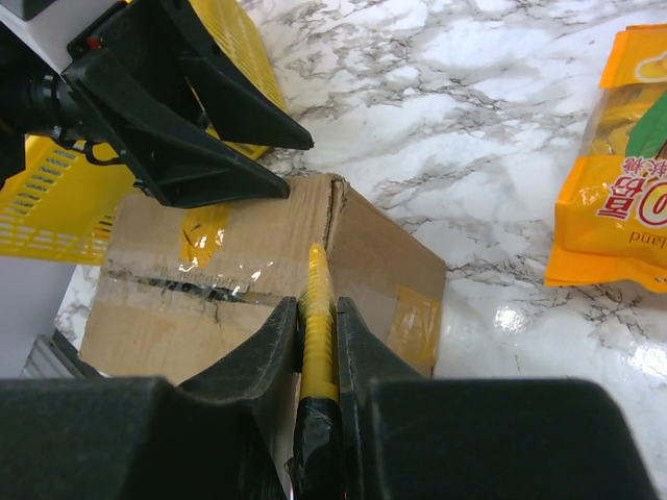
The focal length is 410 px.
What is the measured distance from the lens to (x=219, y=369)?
0.085 metres

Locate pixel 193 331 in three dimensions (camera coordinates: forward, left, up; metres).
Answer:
(0.268, 0.094, -0.052)

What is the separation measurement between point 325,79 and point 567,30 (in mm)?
281

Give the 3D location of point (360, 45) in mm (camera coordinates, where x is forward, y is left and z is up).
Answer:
(518, -30, 264)

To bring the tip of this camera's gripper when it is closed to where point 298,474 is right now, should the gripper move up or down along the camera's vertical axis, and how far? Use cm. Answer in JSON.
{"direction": "down", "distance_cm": 2.9}

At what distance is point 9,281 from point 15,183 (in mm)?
423

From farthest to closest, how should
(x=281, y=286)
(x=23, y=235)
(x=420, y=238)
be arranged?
(x=23, y=235)
(x=420, y=238)
(x=281, y=286)

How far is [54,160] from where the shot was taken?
0.441 m

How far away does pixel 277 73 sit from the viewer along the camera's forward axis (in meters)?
0.600

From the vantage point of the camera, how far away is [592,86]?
0.343 metres

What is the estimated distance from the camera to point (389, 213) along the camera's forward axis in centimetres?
42.5

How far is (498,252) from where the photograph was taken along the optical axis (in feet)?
1.151

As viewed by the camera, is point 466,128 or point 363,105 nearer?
point 466,128

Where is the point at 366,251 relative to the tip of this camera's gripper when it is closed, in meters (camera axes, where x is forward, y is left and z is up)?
(0.107, -0.025, 0.020)

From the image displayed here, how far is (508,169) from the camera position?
366 millimetres

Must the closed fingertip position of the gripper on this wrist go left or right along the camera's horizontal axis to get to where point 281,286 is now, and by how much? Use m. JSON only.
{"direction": "left", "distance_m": 0.025}

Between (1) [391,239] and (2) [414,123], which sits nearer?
(1) [391,239]

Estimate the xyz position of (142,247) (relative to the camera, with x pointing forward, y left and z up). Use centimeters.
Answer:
(32.8, 15.7, 0.4)

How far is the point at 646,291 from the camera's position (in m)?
0.285

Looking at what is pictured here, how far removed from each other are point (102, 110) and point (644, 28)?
0.341 meters

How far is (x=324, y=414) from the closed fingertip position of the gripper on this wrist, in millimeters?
56

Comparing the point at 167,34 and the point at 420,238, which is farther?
the point at 420,238

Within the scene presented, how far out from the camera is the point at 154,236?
324 mm

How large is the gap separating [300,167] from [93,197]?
0.263 m

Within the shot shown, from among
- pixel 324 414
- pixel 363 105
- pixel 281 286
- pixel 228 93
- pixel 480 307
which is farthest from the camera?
pixel 363 105

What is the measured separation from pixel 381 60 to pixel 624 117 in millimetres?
304

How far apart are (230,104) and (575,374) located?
0.308 m
